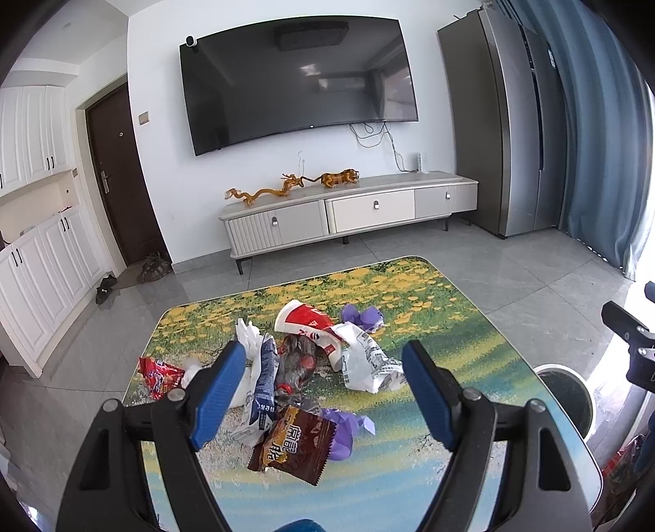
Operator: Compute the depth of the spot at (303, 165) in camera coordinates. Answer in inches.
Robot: 61.7 inches.
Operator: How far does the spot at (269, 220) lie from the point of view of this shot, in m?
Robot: 1.425 meters.
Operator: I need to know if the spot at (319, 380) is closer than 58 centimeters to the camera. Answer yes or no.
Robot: Yes.
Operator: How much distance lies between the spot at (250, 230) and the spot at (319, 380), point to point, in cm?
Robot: 127.8 centimeters.
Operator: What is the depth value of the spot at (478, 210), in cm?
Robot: 162.6 centimeters.
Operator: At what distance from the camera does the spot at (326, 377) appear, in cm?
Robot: 29.9 centimeters.
